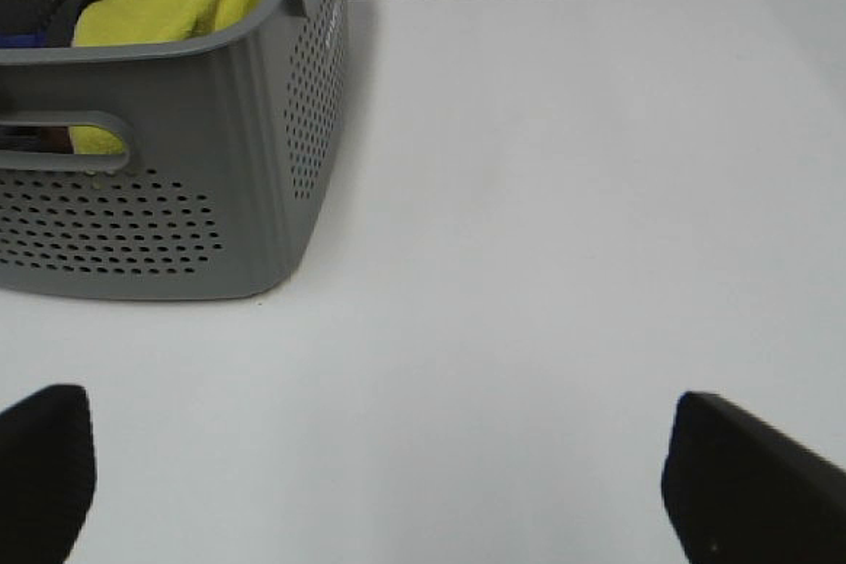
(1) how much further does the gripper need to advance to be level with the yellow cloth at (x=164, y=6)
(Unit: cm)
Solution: around 37.1 cm
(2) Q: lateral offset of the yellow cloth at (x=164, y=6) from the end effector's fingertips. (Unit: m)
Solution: left 0.132 m
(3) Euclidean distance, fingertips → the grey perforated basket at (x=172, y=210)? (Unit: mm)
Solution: around 283 mm
